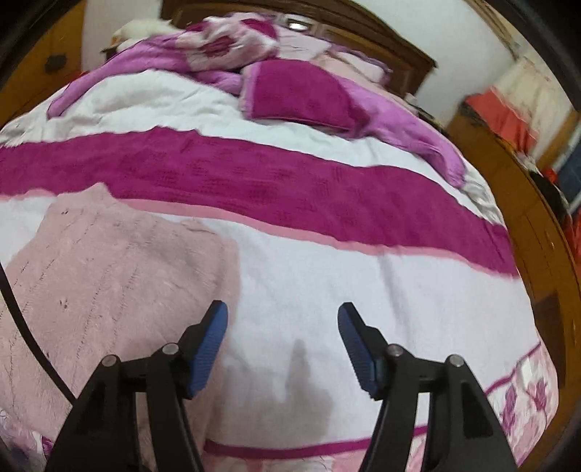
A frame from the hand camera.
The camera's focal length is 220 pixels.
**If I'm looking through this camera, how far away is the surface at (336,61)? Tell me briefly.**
The camera is 76.4 centimetres from the surface at (336,61).

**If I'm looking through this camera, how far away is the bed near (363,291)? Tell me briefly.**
The camera is 21.6 centimetres from the bed near (363,291).

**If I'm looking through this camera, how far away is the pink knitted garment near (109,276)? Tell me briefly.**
The camera is 12.9 centimetres from the pink knitted garment near (109,276).

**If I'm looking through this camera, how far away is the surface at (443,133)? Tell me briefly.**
The camera is 120.2 centimetres from the surface at (443,133).

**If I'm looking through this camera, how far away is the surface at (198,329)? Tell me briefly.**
The camera is 9.1 centimetres from the surface at (198,329).

